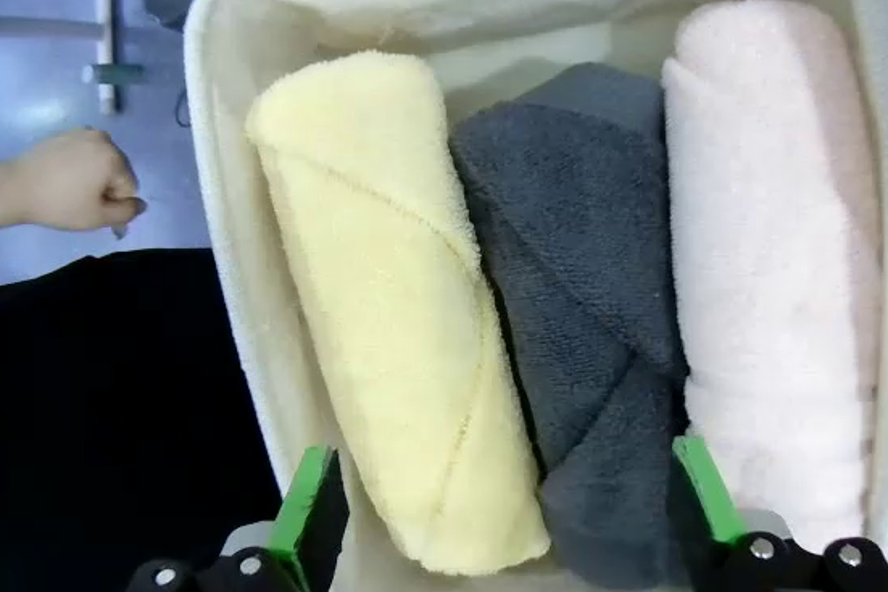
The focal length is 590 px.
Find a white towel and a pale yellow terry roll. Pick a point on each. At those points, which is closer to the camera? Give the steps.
White towel: at (772, 157), depth: about 15.2 cm
Pale yellow terry roll: at (348, 133), depth: about 17.8 cm
Compare the depths: 15.2 < 17.8
Closer to the camera: white towel
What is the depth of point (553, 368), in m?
0.208
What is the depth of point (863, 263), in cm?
14.9
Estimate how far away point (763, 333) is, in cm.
15.8
